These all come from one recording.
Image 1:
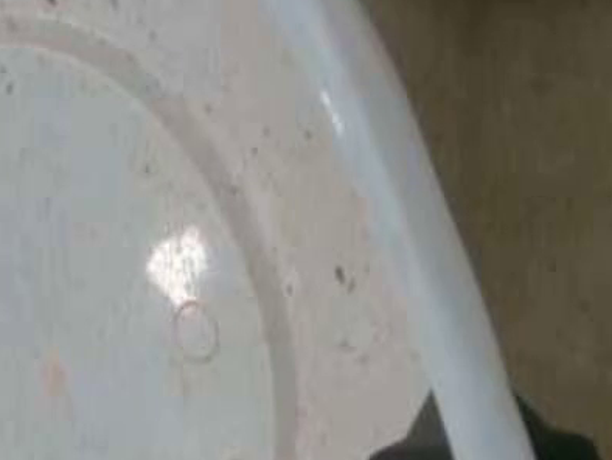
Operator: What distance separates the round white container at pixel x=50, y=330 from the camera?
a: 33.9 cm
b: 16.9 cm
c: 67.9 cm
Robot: b
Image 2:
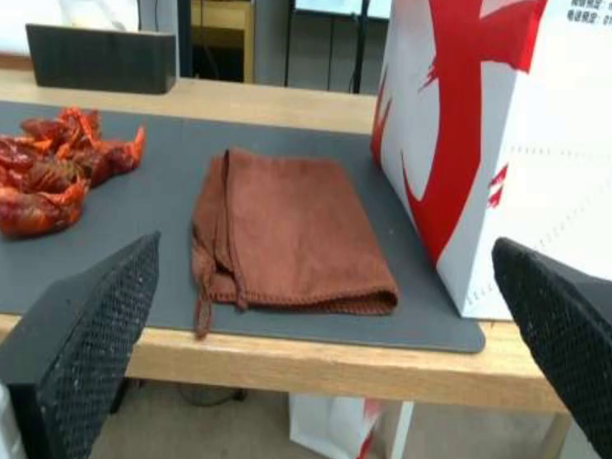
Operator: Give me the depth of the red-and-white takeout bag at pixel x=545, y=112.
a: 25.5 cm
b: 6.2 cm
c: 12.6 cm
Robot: a
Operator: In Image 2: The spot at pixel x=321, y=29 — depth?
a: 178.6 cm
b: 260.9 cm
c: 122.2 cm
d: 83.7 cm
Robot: b
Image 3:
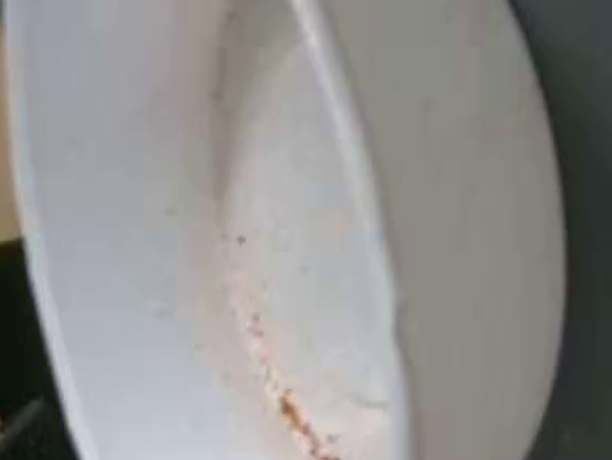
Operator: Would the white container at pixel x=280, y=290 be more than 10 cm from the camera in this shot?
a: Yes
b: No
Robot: a
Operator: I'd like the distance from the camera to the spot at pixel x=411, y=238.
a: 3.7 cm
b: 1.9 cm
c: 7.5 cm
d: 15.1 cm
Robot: d
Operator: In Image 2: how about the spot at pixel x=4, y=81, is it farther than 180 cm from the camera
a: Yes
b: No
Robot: b
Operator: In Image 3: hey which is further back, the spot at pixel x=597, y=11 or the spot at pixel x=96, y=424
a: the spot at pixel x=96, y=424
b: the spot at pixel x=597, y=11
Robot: a
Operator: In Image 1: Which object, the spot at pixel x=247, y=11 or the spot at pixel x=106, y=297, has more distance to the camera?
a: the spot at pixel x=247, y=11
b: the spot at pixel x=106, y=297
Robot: b
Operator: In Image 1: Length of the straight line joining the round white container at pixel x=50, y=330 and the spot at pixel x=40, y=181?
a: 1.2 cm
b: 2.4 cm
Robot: b
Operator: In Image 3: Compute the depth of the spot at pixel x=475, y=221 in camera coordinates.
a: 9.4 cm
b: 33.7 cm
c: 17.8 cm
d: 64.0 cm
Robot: c
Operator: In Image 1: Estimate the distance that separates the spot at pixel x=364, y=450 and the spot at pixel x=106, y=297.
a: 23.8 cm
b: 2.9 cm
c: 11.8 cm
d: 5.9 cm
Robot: d
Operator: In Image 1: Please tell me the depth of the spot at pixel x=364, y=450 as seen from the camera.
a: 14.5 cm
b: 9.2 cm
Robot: a
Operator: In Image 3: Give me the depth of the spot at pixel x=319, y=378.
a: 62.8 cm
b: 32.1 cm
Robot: b
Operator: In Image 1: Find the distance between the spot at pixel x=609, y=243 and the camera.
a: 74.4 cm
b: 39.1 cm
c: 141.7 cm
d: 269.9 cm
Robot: a
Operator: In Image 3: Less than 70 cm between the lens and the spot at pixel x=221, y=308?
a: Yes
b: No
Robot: a
